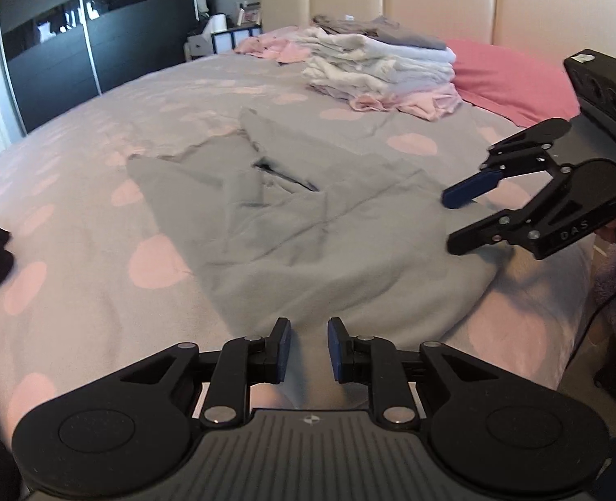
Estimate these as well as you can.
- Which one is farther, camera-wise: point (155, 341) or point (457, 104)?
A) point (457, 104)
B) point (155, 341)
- A
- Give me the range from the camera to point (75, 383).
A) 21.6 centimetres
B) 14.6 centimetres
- B
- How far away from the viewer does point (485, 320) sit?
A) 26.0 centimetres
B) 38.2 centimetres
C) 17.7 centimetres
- C
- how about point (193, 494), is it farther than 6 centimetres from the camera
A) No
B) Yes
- A
